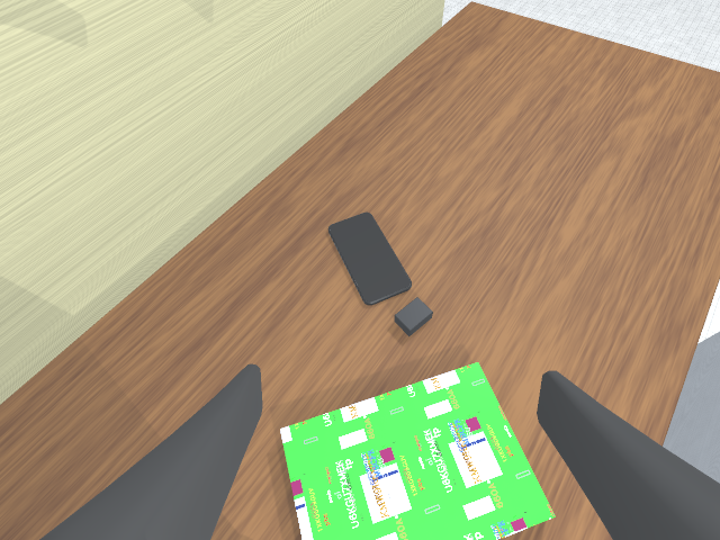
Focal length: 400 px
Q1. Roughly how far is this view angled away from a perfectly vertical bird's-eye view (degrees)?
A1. 32

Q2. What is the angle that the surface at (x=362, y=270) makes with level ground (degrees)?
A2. 0

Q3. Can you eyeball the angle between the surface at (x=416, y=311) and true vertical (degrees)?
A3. 90

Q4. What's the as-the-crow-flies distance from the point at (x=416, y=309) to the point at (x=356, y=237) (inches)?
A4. 5.7

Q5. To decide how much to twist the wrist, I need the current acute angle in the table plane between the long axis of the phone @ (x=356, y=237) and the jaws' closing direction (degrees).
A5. 65

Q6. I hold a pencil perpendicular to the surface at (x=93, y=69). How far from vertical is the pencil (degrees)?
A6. 90

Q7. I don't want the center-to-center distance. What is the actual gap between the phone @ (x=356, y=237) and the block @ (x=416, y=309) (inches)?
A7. 0.8

